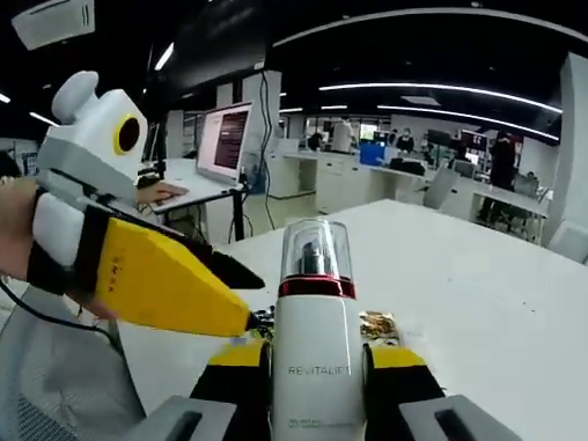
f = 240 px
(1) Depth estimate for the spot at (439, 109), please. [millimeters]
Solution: 4695 mm
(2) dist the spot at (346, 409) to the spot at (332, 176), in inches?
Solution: 120.0 in
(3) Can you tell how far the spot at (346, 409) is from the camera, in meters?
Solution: 0.071 m
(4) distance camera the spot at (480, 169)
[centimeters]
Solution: 358.9 cm
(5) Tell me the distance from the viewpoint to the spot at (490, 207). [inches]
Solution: 105.4 in
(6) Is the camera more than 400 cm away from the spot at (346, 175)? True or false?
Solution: false
